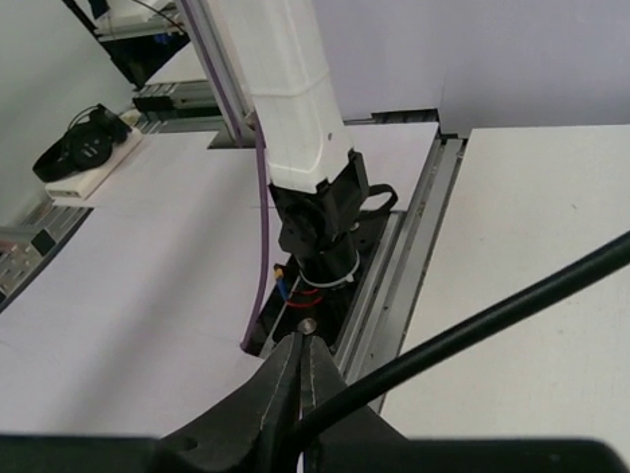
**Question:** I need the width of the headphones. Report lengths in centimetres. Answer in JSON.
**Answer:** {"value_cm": 6.9}

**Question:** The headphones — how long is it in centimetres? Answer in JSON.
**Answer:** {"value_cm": 14.5}

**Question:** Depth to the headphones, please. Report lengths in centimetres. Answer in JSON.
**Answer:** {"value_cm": 82.8}

